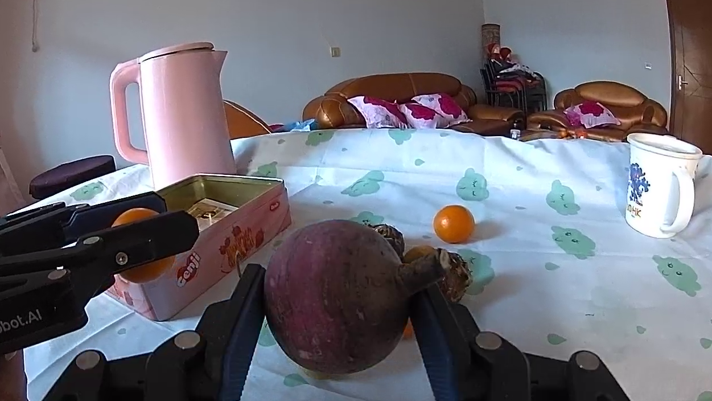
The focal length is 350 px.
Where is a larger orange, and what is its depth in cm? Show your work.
Position in the image: (455, 222)
Edge pixels: (454, 205), (454, 243)
Apparent size = 243 - 205 = 38 px
Real size ≈ 3.5 cm
Distance = focal length · real size / apparent size = 350 · 3.5 / 38 = 32.2 cm
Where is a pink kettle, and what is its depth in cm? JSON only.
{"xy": [186, 135], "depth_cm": 47.2}
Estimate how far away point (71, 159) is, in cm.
200.3
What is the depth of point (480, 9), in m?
4.107
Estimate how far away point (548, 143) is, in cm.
42.7
